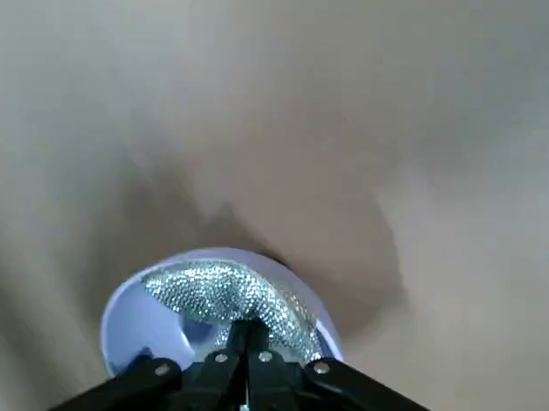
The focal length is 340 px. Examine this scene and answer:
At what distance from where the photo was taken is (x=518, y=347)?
19.7 cm

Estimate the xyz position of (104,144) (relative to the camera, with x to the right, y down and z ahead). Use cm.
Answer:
(-10.5, -3.7, 20.8)

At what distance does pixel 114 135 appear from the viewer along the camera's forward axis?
20.4 centimetres

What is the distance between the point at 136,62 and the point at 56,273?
0.584 feet

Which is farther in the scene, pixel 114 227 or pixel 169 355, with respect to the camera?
pixel 114 227

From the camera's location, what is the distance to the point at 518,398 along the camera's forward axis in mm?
211

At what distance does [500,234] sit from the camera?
0.176 metres

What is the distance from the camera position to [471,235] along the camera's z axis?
0.587 feet

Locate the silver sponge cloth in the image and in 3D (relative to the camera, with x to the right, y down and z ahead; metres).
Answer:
[220,290], at (-0.024, 0.038, 0.153)

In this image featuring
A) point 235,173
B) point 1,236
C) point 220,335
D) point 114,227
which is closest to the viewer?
point 220,335

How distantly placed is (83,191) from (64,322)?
0.130m

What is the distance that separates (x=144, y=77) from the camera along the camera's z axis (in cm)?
18.6

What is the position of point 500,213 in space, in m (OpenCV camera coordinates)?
(0.114, 0.004, 0.172)

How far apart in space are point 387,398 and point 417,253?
0.382 ft

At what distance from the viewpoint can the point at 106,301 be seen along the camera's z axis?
261mm

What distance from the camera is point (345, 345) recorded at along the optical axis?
22.5 centimetres

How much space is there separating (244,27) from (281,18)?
1.9 cm

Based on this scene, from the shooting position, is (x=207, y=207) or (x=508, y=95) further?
(x=207, y=207)
